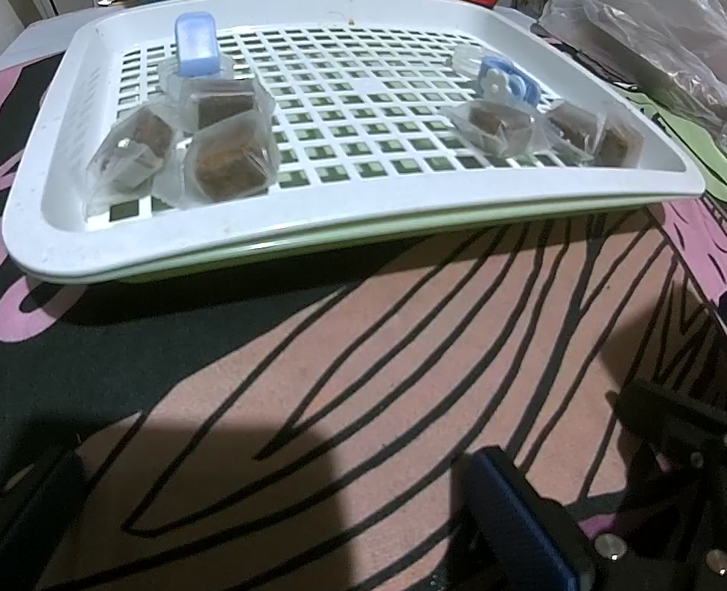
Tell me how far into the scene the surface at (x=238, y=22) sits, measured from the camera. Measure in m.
0.274 m
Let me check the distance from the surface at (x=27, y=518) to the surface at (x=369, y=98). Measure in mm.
226 mm
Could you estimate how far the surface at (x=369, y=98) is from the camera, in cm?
22.1 cm
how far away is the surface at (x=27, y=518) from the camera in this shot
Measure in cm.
6.5 cm
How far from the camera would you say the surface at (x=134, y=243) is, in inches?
4.1 in
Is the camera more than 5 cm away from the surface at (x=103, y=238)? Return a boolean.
true
